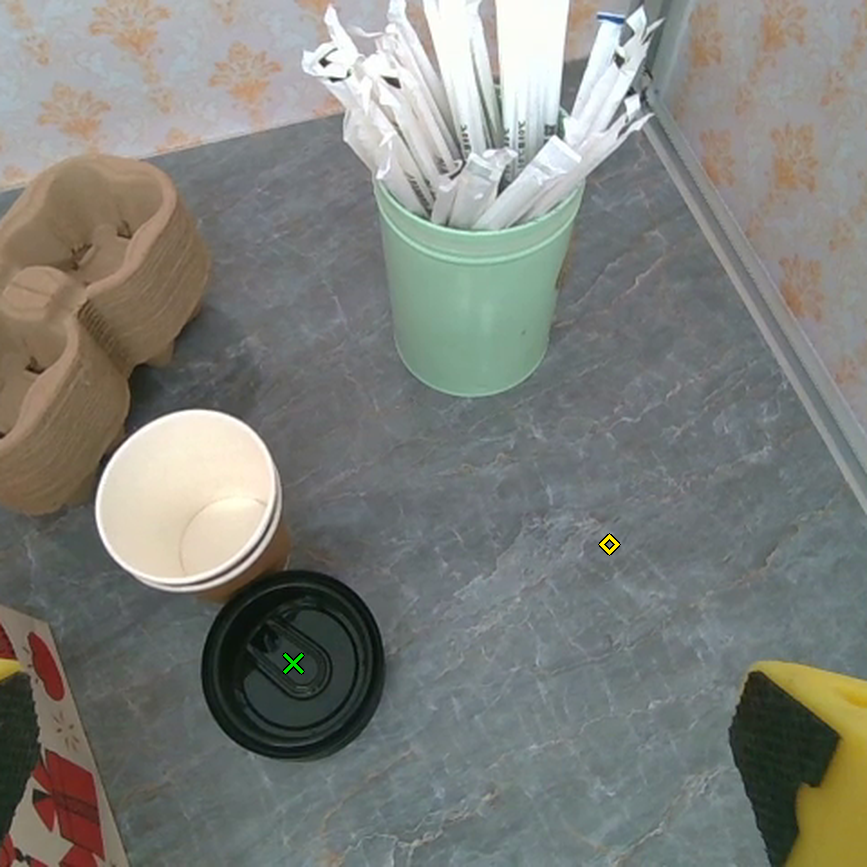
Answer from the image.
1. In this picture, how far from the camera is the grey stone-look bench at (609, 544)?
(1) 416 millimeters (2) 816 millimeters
1
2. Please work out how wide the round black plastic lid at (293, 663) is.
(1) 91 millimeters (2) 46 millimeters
1
